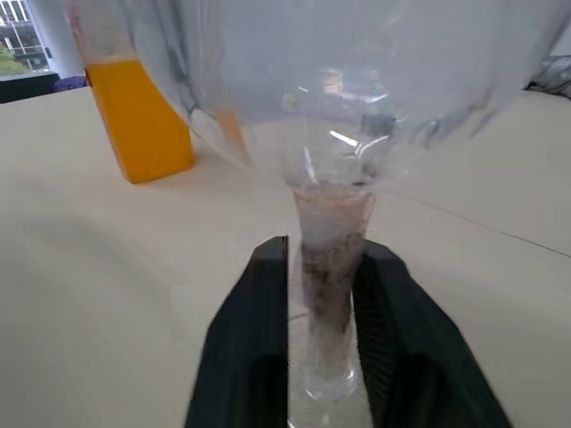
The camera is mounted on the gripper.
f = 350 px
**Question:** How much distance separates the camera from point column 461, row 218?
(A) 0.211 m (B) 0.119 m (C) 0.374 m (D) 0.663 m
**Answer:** (A)

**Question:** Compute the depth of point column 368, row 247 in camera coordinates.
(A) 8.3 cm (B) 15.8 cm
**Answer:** (A)

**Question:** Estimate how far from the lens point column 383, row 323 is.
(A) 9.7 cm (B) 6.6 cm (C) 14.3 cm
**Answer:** (B)

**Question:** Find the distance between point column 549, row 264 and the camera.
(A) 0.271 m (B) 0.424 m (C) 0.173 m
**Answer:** (C)

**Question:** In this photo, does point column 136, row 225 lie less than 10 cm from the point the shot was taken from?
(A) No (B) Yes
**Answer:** (A)

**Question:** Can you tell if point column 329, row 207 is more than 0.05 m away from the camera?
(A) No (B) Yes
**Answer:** (B)

